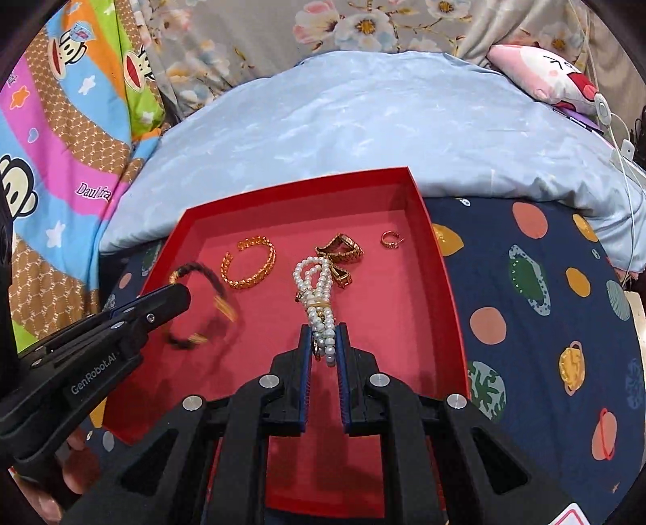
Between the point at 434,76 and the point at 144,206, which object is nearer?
the point at 144,206

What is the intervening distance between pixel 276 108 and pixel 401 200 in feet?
1.38

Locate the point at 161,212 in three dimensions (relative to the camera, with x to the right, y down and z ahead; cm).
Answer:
(-22.9, -8.3, 29.1)

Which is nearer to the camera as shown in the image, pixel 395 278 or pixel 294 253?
pixel 395 278

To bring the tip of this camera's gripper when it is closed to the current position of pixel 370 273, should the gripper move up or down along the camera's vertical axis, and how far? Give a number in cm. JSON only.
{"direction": "up", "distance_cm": 3.5}

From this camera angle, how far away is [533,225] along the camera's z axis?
0.18m

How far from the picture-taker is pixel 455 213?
0.21 m

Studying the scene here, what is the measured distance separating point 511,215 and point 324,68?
785mm

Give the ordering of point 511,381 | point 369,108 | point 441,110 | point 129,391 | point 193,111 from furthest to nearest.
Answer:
point 193,111 > point 369,108 > point 441,110 > point 129,391 > point 511,381

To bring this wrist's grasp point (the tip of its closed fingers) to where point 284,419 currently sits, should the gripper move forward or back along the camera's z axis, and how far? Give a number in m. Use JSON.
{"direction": "back", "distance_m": 0.064}

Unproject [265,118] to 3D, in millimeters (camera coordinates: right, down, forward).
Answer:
(-120, -309, 425)

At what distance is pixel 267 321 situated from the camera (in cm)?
19.4

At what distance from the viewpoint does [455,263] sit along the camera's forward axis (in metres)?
0.18

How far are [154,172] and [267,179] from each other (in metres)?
0.34

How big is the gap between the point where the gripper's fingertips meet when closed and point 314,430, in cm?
6.5

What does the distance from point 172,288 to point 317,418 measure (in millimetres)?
123

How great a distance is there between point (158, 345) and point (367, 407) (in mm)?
209

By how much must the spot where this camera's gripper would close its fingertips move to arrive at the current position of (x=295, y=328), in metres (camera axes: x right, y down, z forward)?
(-0.023, 0.006, 0.056)

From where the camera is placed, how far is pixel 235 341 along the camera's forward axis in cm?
18.8

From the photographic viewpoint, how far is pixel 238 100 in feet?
2.06

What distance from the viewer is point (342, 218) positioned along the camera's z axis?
242 millimetres

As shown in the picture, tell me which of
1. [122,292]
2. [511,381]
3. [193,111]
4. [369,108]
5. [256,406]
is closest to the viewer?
[256,406]

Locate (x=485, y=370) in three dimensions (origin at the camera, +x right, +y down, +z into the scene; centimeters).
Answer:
(10.7, 6.5, 13.1)

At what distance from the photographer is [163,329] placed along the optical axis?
0.660 feet

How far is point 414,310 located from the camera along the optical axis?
0.17 metres

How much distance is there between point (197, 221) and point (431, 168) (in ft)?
0.85

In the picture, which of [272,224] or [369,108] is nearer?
[272,224]
